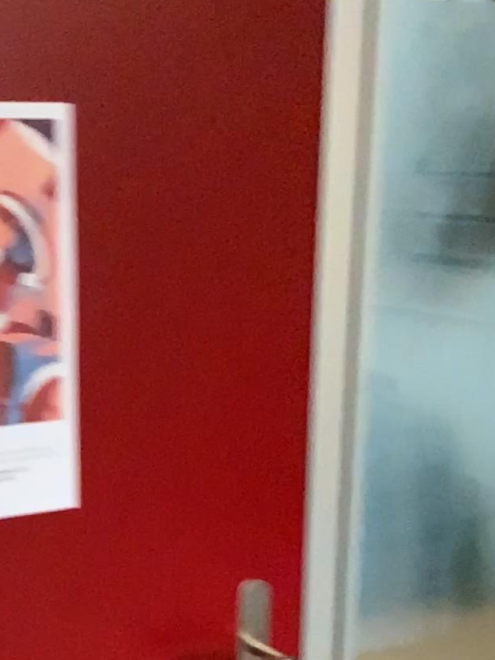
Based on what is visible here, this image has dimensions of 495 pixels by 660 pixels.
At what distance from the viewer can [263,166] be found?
1.42 metres

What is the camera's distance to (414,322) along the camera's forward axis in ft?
9.71

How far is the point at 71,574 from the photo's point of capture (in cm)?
135

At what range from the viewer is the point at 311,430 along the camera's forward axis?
4.90 ft

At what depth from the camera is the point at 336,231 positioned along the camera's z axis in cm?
148

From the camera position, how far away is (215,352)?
142 centimetres

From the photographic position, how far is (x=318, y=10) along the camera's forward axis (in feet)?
4.68

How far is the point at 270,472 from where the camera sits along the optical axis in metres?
1.48
